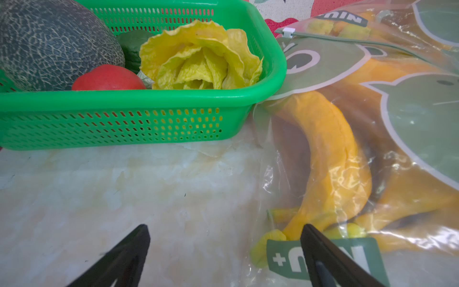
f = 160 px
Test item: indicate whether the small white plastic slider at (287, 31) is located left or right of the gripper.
Right
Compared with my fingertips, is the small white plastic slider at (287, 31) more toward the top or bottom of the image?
Top
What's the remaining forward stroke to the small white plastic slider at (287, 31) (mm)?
Approx. 170 mm
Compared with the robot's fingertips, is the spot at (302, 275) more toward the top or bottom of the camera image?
Bottom
